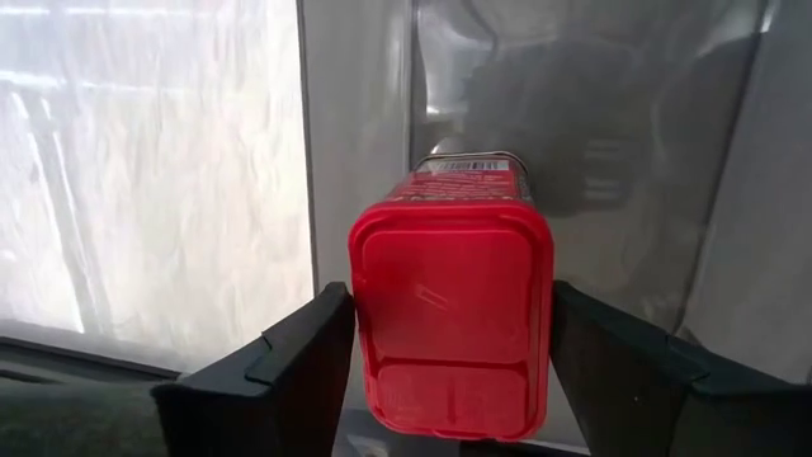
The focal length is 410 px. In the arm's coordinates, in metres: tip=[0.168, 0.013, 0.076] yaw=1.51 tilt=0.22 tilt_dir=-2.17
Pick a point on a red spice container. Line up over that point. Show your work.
Red spice container: pixel (452, 316)
Spot straight below the gripper: (447, 304)
Offset right in the image ≈ 0.002 m
Offset up in the image ≈ 0.003 m
Image right, in the arm's axes = (cos(yaw), sin(yaw)) = (cos(1.51), sin(1.51)) = (0.061, 0.998)
Image up, in the arm's axes = (-sin(yaw), cos(yaw)) = (-0.998, 0.061)
Move = offset right · image right + offset up · image up = 0.002 · (0.061, 0.998) + 0.003 · (-0.998, 0.061) = (-0.003, 0.002) m
New position = tip + move = (0.168, 0.013) + (-0.003, 0.002) = (0.165, 0.015) m
Distance to move = √((-0.003)² + 0.002²) = 0.004 m
Lined up already (within 0.02 m)? 0.004 < 0.02, so yes
